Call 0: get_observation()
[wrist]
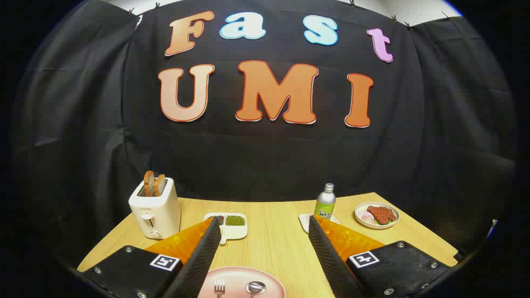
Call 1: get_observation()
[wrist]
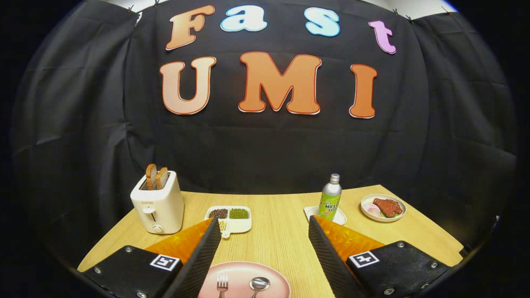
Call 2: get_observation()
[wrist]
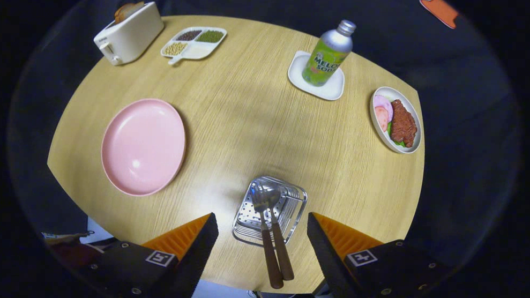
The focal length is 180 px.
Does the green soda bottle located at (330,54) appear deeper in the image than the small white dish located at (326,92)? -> No
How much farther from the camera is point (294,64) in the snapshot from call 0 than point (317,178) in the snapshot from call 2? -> 38.3 cm
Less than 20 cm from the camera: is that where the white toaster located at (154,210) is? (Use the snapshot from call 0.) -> No
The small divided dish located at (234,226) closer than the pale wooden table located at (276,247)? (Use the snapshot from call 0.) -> No
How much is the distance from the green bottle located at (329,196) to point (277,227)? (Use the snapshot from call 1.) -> 19.7 cm
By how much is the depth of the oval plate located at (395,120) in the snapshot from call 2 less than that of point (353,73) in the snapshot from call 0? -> 35.9 cm
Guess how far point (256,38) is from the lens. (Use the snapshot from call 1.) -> 63.9 cm
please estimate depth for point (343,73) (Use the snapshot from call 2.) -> 38.4 cm
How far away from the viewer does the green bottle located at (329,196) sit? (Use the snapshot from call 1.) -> 47.2 cm
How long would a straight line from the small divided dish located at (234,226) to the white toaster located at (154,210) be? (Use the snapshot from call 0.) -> 26.1 cm
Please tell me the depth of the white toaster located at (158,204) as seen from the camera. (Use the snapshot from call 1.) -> 37.9 cm
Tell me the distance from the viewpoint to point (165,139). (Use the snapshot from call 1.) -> 78.4 cm
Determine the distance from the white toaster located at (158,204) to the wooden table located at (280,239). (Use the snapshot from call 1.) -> 36.0 cm
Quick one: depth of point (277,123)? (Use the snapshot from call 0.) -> 75.8 cm
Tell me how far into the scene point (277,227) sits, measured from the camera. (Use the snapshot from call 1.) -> 50.0 cm
